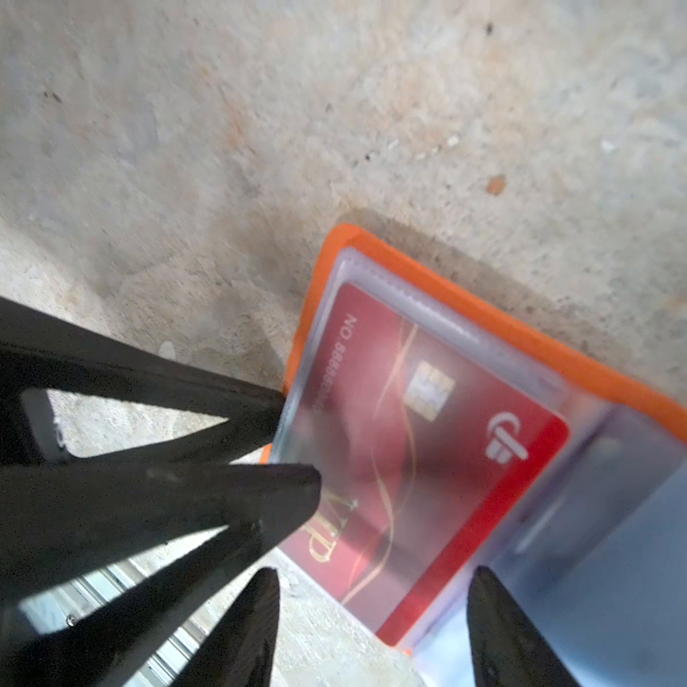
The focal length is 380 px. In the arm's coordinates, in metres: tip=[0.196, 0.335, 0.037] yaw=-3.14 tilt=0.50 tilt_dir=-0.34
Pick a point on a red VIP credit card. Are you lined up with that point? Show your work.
Red VIP credit card: pixel (426, 442)
Going straight down, the gripper lands at: (383, 555)
Gap right in the image ≈ 0.010 m
Gap up in the image ≈ 0.034 m
Image right, in the arm's axes = (cos(yaw), sin(yaw)) = (cos(-3.14), sin(-3.14)) = (-1.000, -0.002)
Image up, in the arm's axes = (-sin(yaw), cos(yaw)) = (0.002, -1.000)
Move = gap right * image right + gap up * image up = 0.010 * (-1.000, -0.002) + 0.034 * (0.002, -1.000) = (-0.010, -0.034) m
New position = tip + move = (0.196, 0.335) + (-0.010, -0.034) = (0.186, 0.301) m
Length of the move = sqrt((-0.010)^2 + (-0.034)^2) = 0.035 m
Lined up (within 0.02 m)? 0.035 >= 0.02, so no
